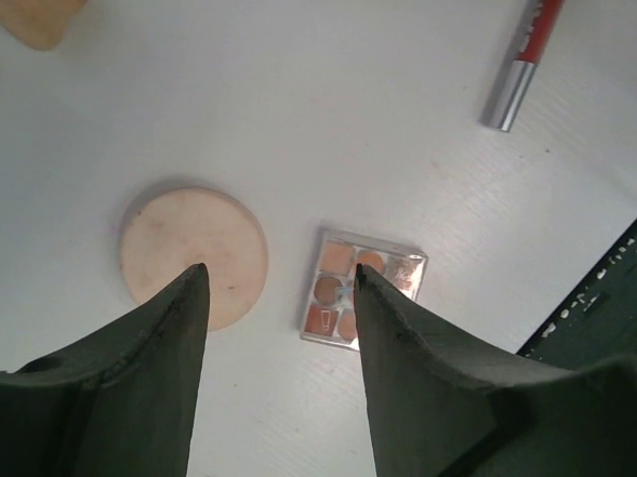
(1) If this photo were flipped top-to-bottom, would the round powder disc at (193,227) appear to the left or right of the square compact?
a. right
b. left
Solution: b
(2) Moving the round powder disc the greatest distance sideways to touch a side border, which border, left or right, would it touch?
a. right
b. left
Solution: a
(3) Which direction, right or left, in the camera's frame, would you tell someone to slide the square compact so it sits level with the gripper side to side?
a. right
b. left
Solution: b
